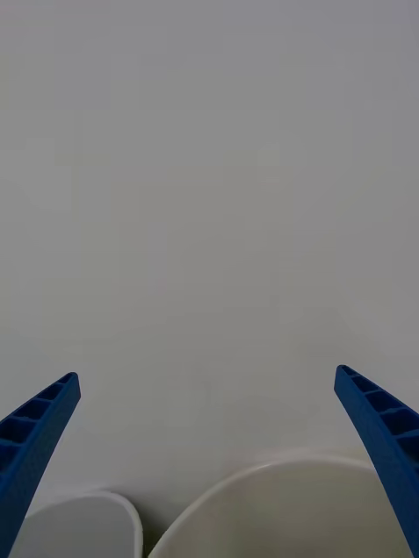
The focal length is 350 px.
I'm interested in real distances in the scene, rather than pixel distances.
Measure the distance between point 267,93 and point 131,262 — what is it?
0.527ft

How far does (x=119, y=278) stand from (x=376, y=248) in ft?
0.643

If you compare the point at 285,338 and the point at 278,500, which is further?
the point at 278,500

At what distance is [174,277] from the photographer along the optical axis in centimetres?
27.3

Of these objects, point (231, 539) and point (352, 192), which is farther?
point (231, 539)

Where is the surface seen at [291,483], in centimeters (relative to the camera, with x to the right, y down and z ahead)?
(6.8, 17.2, 28.7)

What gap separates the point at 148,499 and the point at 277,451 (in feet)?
0.448

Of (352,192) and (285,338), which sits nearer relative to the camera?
(352,192)

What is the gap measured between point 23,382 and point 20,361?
0.85 inches

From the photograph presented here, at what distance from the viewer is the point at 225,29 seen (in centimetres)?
23.6

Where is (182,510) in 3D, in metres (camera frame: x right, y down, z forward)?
(-0.026, 0.217, 0.320)

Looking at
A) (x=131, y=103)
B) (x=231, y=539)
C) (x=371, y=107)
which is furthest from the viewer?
(x=231, y=539)

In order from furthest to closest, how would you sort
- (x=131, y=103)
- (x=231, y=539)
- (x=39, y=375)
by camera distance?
(x=39, y=375) → (x=231, y=539) → (x=131, y=103)

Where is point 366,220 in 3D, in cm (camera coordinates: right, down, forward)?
(10.9, -4.1, 23.9)

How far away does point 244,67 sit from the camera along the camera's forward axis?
0.780 feet

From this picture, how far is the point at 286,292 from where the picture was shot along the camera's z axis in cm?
25.8

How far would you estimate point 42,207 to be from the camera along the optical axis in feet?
0.938

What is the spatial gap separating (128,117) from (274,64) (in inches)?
4.38

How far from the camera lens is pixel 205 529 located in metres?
0.277

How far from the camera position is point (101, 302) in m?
0.289

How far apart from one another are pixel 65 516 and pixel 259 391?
242 mm

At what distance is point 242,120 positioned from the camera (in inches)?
9.61

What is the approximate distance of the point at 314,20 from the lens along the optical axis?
22.5cm
